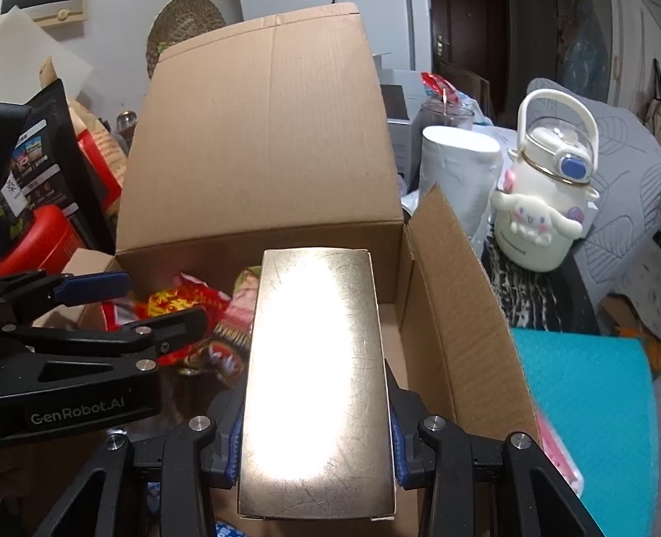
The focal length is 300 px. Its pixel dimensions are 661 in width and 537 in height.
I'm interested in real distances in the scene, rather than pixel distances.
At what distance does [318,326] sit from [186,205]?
16.0cm

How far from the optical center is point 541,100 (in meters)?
0.211

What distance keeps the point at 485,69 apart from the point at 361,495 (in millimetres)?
3835

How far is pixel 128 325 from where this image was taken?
0.101 meters

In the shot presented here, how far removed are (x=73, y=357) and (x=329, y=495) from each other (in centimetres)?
9.1

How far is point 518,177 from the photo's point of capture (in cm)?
23.9

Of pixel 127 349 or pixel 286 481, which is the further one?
pixel 127 349

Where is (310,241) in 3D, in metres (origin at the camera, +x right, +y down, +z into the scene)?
(-0.013, -0.019, 0.203)

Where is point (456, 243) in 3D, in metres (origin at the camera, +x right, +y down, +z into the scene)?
(0.057, -0.012, 0.126)

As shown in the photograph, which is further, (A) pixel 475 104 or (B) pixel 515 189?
(A) pixel 475 104

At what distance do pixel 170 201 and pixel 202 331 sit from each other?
121mm

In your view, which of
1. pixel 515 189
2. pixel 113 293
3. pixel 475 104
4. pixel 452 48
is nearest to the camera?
pixel 113 293

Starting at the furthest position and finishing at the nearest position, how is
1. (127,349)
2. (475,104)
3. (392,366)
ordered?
(475,104) > (392,366) > (127,349)

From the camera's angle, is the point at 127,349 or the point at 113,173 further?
the point at 113,173

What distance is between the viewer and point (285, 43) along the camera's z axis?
0.219 m

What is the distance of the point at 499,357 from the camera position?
8.6 centimetres

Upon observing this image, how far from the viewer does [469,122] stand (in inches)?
17.32

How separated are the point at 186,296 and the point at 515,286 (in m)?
0.306

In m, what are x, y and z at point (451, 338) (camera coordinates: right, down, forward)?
(0.053, 0.030, 0.121)

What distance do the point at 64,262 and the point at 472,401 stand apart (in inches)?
11.57

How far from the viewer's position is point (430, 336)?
0.480 ft

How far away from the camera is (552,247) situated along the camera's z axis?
0.233 meters

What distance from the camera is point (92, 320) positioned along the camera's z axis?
0.169m
